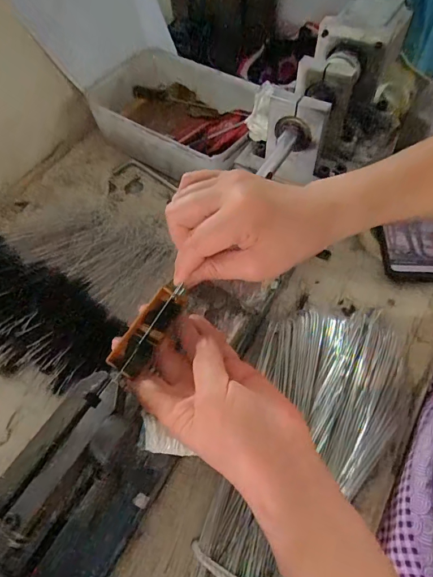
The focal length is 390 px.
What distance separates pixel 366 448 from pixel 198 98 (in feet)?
1.859

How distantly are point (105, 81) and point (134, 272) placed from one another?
334mm

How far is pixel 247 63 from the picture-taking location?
1285 millimetres

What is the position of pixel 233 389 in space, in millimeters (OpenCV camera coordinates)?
(10, 63, 249)

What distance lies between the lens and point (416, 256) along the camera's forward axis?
480mm

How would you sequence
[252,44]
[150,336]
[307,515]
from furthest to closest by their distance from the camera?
[252,44] > [150,336] > [307,515]

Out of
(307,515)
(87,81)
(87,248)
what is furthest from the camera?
(87,81)

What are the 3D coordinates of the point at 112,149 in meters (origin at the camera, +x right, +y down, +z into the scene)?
(-0.168, -0.224, 0.632)

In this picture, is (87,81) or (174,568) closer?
(174,568)

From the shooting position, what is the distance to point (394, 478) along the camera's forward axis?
37.9 centimetres

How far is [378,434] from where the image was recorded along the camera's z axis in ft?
1.278

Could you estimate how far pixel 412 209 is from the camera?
30.8 cm

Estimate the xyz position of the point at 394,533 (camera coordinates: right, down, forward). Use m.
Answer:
(0.152, 0.209, 0.341)

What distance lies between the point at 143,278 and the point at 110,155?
267 mm

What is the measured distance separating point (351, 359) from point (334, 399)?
0.049 meters

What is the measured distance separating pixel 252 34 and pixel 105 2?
0.750 meters

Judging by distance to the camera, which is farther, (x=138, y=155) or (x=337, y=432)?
(x=138, y=155)

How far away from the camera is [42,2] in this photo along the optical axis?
20.10 inches

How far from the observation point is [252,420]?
0.239 metres

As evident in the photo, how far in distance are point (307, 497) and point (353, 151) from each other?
40.0 cm

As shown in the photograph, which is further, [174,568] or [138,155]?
[138,155]

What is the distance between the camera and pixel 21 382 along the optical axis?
1.430ft

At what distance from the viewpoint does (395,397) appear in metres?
0.409
